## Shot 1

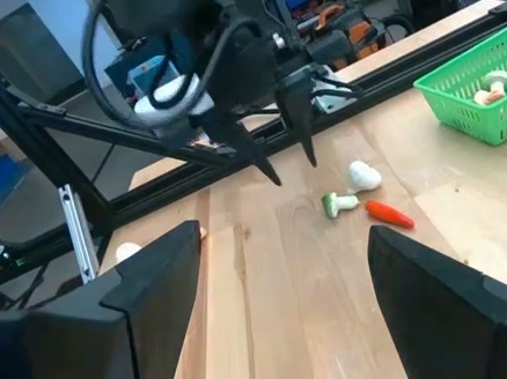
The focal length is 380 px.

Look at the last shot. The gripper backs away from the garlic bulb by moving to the left.
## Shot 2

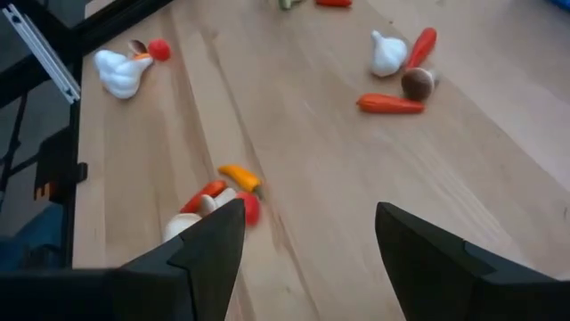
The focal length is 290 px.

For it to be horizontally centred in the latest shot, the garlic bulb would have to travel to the left.
